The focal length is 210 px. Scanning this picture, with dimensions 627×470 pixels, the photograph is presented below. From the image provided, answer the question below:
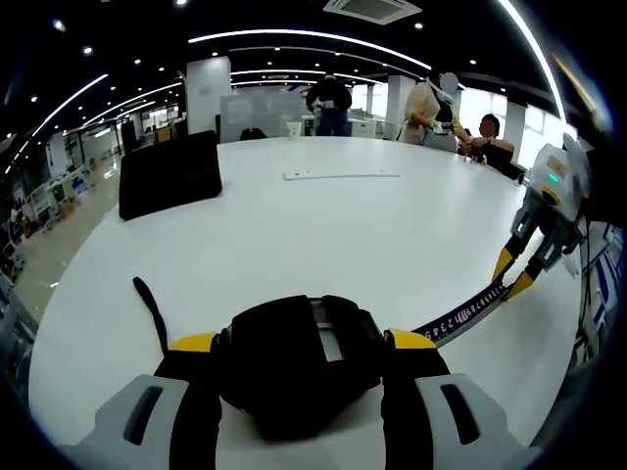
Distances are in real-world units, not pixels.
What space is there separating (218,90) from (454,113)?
4645 millimetres

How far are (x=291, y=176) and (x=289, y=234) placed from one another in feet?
0.72

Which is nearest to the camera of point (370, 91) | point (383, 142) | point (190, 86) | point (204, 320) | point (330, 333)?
point (330, 333)

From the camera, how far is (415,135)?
48.70 inches

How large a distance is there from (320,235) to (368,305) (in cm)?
11.9

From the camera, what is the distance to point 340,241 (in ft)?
0.87

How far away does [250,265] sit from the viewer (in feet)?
0.74

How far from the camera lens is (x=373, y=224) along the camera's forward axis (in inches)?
11.77

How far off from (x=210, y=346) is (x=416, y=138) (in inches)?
63.70

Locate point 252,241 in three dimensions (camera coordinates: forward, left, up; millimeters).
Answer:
(260, 73, -4)

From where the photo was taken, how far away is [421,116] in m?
1.15

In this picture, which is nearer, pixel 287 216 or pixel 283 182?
pixel 287 216

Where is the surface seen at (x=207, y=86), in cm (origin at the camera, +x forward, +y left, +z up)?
(334.1, 229.1, 342.1)

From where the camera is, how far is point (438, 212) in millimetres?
345

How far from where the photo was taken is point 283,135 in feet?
3.34

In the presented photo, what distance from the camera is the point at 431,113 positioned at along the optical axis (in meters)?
1.13

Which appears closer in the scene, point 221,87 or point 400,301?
point 400,301

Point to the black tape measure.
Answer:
(295, 363)
